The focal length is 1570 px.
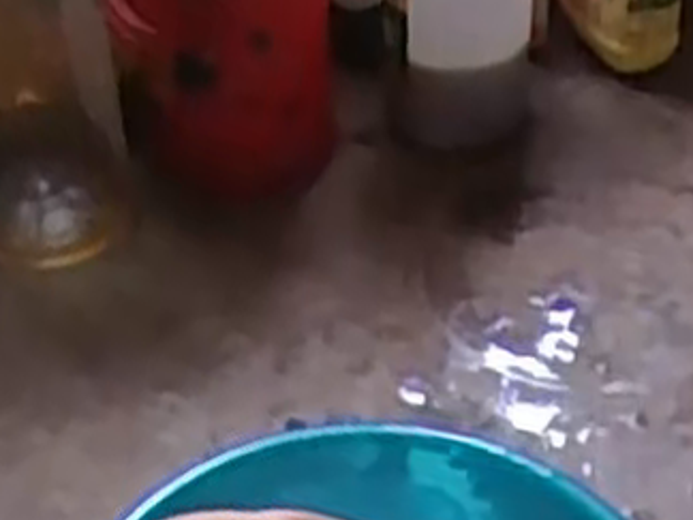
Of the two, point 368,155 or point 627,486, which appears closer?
point 627,486

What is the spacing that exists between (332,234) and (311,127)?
8.7cm

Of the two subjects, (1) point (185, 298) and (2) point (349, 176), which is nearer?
(1) point (185, 298)

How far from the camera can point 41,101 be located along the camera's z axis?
1227 mm

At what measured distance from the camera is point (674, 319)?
1105 mm

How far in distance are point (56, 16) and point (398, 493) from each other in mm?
454

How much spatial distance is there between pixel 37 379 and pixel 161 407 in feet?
0.342

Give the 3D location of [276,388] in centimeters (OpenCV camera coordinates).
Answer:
(-4.8, 8.8, 108.6)

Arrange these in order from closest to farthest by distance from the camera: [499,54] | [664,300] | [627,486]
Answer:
[627,486]
[664,300]
[499,54]

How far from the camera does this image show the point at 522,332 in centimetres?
111.6

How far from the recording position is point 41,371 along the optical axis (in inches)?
43.77

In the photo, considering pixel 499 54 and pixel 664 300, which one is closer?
pixel 664 300

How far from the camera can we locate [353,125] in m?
1.284

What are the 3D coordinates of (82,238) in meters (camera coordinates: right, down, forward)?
(-0.204, -0.016, 1.207)

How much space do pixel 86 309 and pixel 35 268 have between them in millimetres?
59

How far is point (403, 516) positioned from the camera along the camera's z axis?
0.944 m

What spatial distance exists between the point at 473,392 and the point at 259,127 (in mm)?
299

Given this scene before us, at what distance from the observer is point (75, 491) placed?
992mm

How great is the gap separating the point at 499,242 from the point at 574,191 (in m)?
0.088

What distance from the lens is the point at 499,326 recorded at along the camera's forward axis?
1126 mm

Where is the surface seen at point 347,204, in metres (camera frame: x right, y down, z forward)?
(0.001, -0.045, 1.274)

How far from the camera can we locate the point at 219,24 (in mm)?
1163

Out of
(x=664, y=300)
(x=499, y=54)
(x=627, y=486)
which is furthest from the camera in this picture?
(x=499, y=54)
